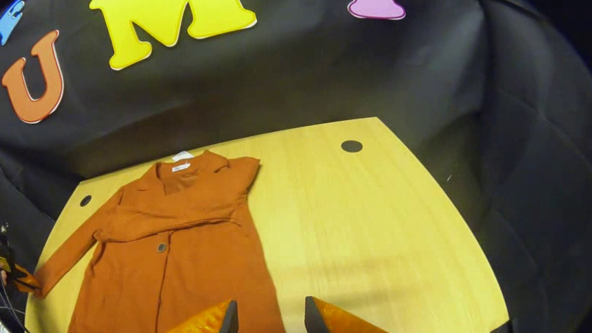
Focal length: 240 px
1. Checking: how far is the spot at (156,287) from my camera right now?
around 303 millimeters
2. Judging from the image, how far is the orange garment @ (180,272) from the yellow table @ (386,250)?
around 358 millimeters
3. Could you estimate how far the orange garment @ (180,272) is from the camera?
around 333 millimeters
4. Depth of the yellow table @ (386,250) from the viewer?
around 351 millimeters
5. nearer the camera? the spot at (280,298) or the spot at (236,71)
the spot at (280,298)
6. Of the two, the spot at (141,117) and the spot at (388,257), which is closest to the camera?
the spot at (388,257)
7. what is distance of the spot at (338,110) to the camera
around 675 millimeters
8. Please report the distance between the lens and the spot at (431,163).
around 763 millimeters
